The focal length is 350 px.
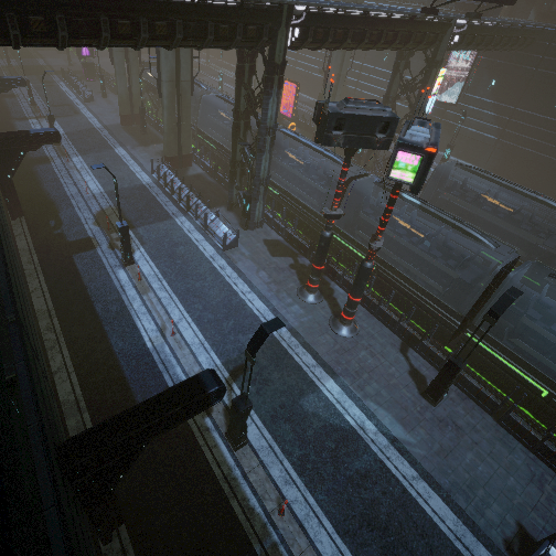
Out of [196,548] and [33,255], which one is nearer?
[196,548]

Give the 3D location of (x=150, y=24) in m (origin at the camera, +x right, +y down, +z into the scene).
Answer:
(-4.55, -9.03, 11.55)

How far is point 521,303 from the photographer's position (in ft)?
51.3

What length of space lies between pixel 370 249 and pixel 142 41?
11.5 metres

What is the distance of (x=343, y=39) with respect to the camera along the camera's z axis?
17.3 meters

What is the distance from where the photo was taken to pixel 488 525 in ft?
39.8

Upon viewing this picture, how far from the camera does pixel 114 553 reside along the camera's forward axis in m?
9.92

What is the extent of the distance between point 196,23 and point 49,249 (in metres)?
13.6

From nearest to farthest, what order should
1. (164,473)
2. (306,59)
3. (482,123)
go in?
(164,473), (482,123), (306,59)

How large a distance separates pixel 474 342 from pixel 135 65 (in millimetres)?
33385

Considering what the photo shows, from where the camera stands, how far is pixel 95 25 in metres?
10.6

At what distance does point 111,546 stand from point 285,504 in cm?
487

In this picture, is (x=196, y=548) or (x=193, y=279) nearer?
(x=196, y=548)

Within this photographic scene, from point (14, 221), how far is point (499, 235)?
92.1 ft

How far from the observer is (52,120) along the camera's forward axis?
1027 inches

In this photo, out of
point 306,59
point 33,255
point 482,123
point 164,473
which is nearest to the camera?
point 164,473

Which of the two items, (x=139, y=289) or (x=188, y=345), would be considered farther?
(x=139, y=289)

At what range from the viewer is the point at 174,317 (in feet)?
53.0

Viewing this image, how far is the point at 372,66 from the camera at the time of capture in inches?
1599

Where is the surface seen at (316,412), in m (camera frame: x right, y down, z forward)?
(1.37, 4.98, 13.92)

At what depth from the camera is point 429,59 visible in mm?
23201

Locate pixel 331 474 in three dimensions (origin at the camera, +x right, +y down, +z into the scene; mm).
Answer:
(1699, 6410, 12385)

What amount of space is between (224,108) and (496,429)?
27.3 meters
